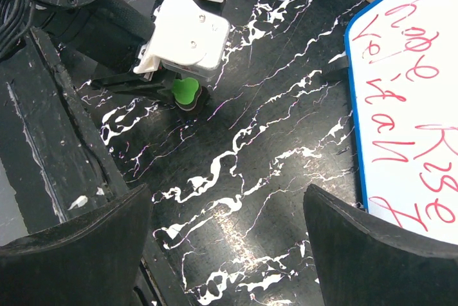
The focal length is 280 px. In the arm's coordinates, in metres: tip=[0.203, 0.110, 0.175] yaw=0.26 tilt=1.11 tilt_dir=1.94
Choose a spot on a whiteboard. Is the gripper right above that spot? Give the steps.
Whiteboard: pixel (424, 41)
Going straight down, the gripper lands at: (255, 203)
Error right in the image ~ 0.152 m
Error up in the image ~ 0.122 m
Image right, in the arm's axes = (cos(yaw), sin(yaw)) = (cos(0.26), sin(0.26)) = (0.966, 0.257)
Image up, in the arm's axes = (-sin(yaw), cos(yaw)) = (-0.257, 0.966)
Move = error right * image right + error up * image up = 0.152 * (0.966, 0.257) + 0.122 * (-0.257, 0.966) = (0.115, 0.157) m
New position = tip + move = (0.203, 0.110) + (0.115, 0.157) = (0.318, 0.267) m
Length of the move = sqrt(0.115**2 + 0.157**2) = 0.195 m
Lined up (within 0.02 m)? 0.195 >= 0.02, so no
